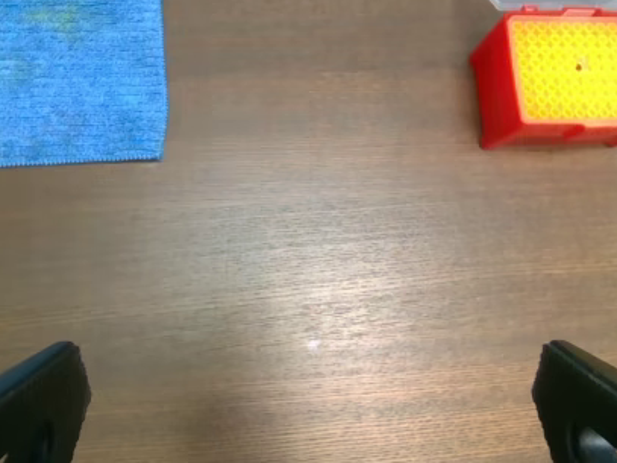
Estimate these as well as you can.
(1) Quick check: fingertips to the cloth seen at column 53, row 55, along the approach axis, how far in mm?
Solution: 277 mm
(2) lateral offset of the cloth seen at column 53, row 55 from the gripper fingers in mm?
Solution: Left: 196 mm
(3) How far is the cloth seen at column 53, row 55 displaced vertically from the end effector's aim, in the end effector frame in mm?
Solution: Up: 4 mm
